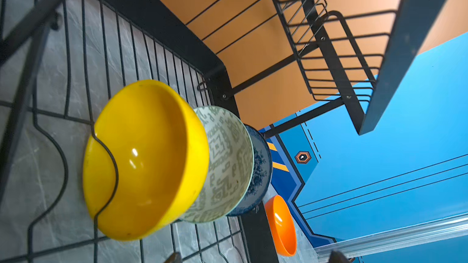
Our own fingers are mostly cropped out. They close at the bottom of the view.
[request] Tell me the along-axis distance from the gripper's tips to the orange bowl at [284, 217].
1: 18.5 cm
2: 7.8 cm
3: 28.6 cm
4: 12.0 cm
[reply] 3: 28.6 cm
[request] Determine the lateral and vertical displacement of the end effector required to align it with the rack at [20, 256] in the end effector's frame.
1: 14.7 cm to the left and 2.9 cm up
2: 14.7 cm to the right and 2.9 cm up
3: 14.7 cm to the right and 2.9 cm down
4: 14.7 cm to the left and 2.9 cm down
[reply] 4: 14.7 cm to the left and 2.9 cm down
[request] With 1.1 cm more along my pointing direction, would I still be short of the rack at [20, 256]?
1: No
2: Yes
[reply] 2: Yes
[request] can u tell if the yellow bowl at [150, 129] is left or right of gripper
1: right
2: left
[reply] 2: left
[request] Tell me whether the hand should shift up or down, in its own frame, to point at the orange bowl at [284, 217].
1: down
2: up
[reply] 1: down
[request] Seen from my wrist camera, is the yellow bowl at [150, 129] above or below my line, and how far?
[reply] 1.7 cm up
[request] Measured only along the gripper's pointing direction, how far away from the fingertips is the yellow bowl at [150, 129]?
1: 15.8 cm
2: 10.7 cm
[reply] 2: 10.7 cm
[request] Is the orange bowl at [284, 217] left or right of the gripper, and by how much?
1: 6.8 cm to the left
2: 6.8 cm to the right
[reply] 2: 6.8 cm to the right
